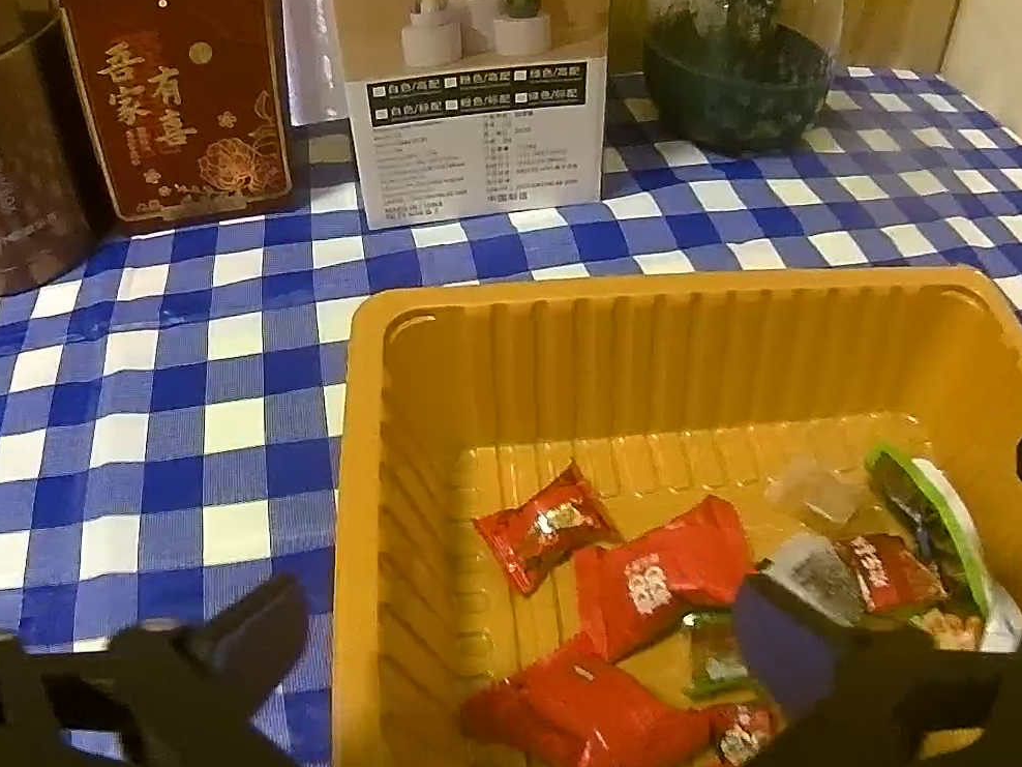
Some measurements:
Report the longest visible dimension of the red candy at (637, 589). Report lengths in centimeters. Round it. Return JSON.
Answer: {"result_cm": 6}
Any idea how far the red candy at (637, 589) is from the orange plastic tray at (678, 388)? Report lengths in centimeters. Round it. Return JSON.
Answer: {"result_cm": 10}
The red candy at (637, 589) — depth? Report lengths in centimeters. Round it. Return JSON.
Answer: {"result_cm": 25}
